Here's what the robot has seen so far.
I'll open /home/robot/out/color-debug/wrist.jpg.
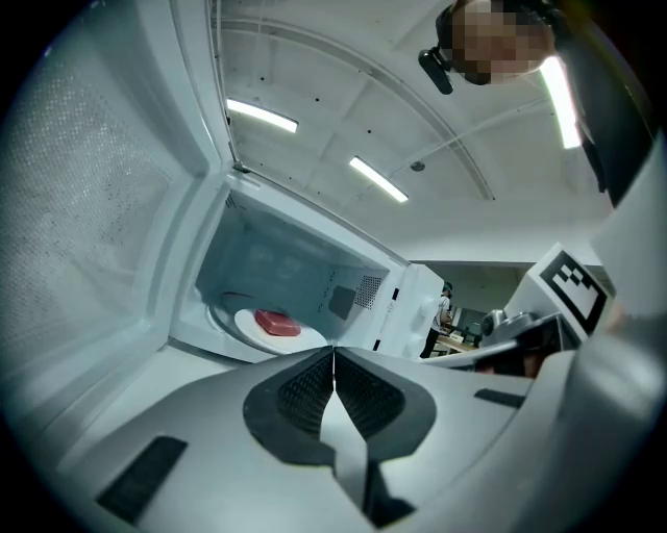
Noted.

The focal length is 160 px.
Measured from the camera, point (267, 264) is 16.3 inches away.
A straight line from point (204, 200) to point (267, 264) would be 11.6 inches long.
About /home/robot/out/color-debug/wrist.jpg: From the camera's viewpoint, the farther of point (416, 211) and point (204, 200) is point (416, 211).
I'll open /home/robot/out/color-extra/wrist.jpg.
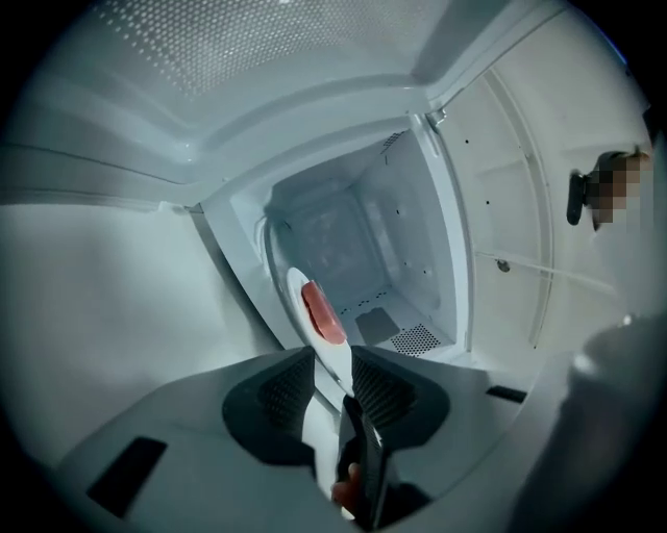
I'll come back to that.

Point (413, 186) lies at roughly 6.1 inches from the camera.
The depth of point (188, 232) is 4.3 inches.
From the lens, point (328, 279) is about 15.6 inches away.
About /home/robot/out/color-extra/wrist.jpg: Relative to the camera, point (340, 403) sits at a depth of 7.5 inches.
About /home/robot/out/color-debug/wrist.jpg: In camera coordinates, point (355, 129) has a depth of 92.4 inches.
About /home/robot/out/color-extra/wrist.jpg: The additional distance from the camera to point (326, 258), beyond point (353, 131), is 11.1 inches.
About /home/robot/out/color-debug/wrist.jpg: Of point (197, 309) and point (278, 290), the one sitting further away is point (278, 290).
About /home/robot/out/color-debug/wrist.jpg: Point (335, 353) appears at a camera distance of 3.9 inches.
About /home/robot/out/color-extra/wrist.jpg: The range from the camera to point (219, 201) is 4.3 inches.
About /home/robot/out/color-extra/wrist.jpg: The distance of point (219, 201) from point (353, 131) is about 4.9 inches.
